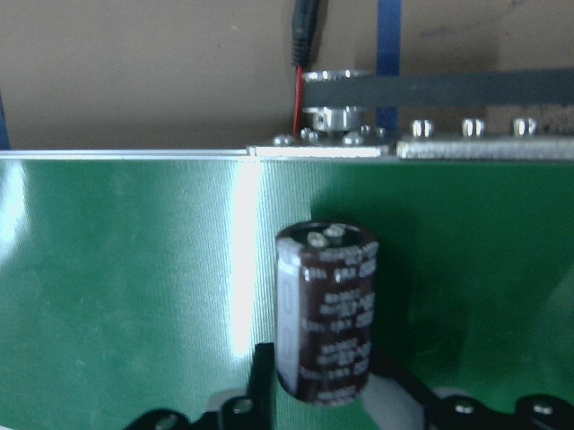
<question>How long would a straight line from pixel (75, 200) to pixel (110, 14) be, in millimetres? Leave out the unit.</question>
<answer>109</answer>
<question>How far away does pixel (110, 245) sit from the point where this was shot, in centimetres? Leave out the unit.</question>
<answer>17.9</answer>
